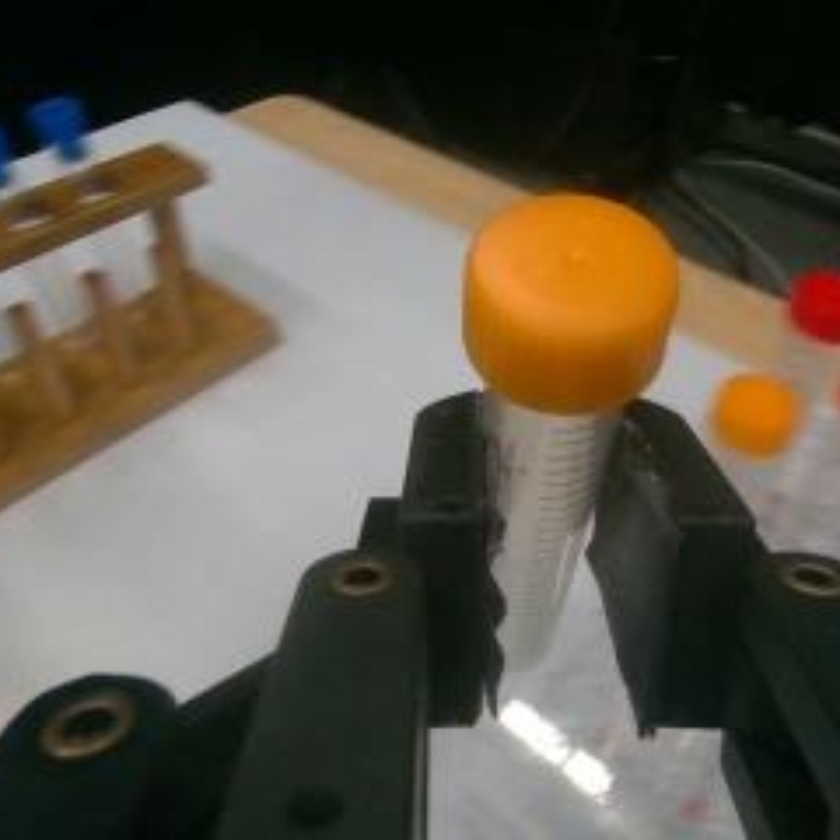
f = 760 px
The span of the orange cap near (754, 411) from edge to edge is 1.9cm.
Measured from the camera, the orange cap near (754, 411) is 18.5cm away.
